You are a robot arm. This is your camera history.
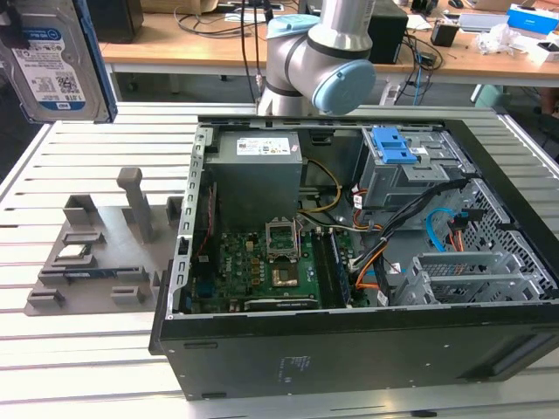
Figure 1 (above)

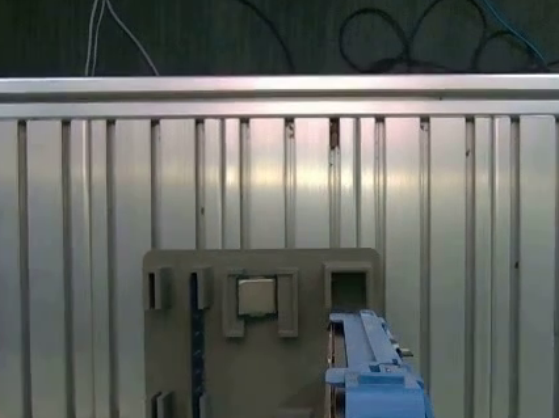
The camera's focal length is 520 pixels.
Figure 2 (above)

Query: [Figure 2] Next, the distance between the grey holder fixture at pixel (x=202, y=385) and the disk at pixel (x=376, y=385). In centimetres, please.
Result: 35.7 centimetres.
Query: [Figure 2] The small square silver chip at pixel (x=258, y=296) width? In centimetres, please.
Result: 3.1 centimetres.
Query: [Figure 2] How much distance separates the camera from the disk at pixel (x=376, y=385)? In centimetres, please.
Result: 13.0 centimetres.
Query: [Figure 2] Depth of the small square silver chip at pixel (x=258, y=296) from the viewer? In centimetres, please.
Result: 44.8 centimetres.
